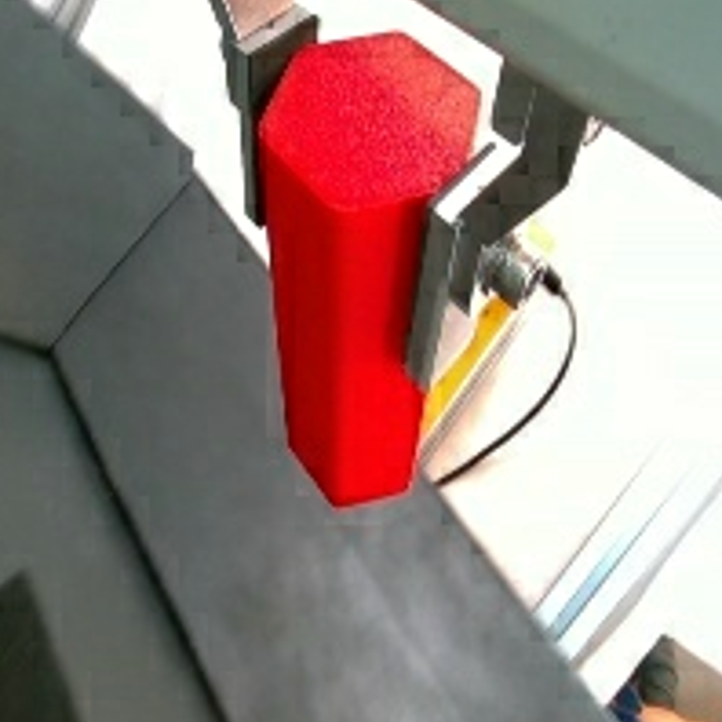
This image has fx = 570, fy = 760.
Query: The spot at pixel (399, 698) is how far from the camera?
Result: 357 mm.
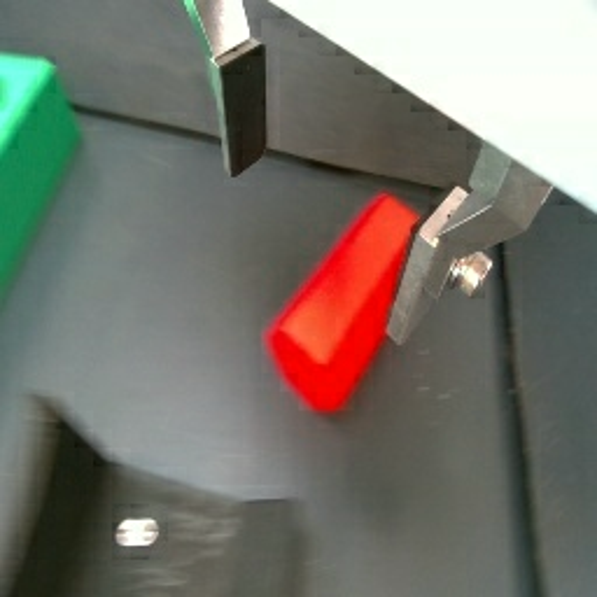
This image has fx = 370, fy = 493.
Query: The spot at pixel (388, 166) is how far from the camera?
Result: 291 mm.
